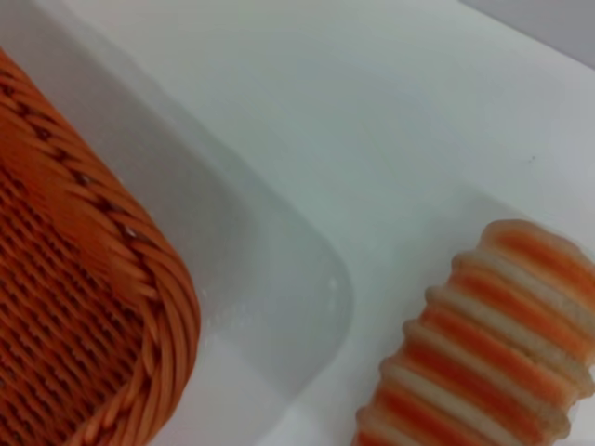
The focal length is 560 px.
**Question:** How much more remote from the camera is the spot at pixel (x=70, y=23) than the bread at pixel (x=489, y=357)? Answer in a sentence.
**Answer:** The spot at pixel (x=70, y=23) is 11.8cm farther back.

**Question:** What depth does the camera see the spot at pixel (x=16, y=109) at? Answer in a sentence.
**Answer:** It's 19.3cm away.

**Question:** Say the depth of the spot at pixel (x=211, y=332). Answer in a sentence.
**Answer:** Its depth is about 24.1cm.

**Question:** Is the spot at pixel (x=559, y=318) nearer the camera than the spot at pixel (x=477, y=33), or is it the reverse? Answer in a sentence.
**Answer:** The closer one is the spot at pixel (x=559, y=318).

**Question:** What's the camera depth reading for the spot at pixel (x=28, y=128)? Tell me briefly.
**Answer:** 18.8cm.

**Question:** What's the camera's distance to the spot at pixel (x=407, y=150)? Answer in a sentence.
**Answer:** It's 25.0cm away.

